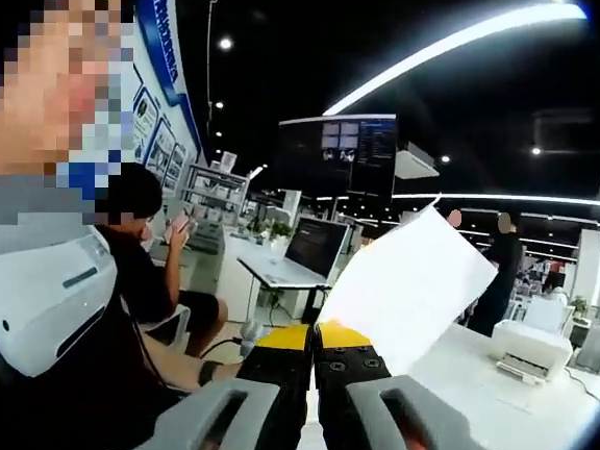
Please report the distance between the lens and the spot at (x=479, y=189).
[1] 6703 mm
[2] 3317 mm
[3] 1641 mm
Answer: 2
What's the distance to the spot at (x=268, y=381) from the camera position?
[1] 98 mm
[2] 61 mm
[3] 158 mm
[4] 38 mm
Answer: 2
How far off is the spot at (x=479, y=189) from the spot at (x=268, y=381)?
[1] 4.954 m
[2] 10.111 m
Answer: 1
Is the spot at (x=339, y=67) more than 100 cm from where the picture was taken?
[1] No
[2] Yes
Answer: 2
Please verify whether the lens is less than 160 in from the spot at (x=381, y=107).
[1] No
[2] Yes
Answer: 2
